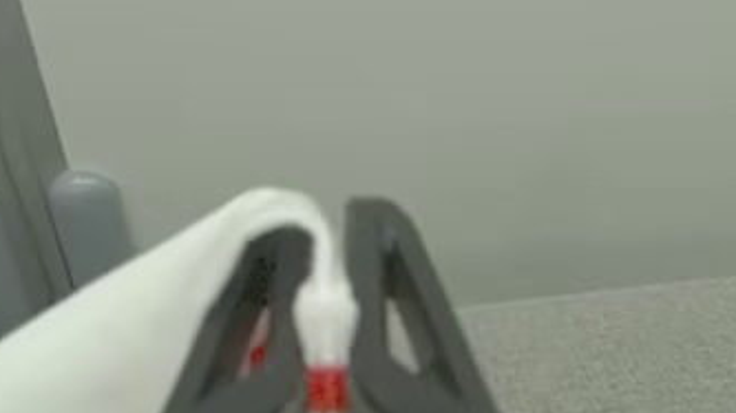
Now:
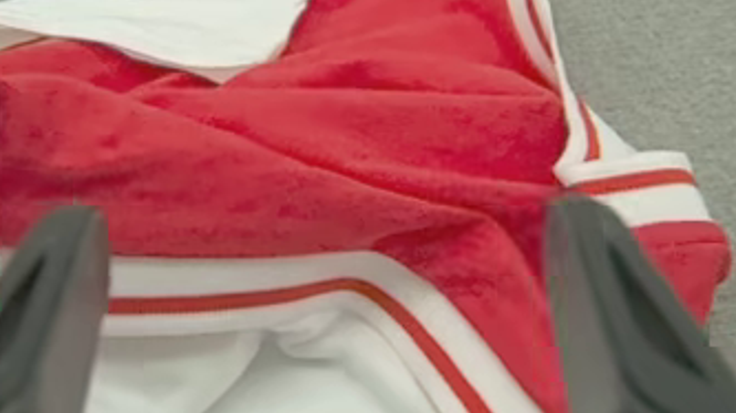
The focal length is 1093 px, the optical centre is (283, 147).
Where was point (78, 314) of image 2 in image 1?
moved
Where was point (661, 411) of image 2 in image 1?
on the gripper
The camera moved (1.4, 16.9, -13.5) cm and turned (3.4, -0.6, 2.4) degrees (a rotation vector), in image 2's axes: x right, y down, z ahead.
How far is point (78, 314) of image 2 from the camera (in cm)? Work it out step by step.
Match in image 1: it moved, so can't triangulate
Estimated depth ≈ 9.7 cm
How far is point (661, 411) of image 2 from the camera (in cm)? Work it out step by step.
Match in image 1: it moves with the camera, so can't triangulate
Estimated depth ≈ 8.0 cm
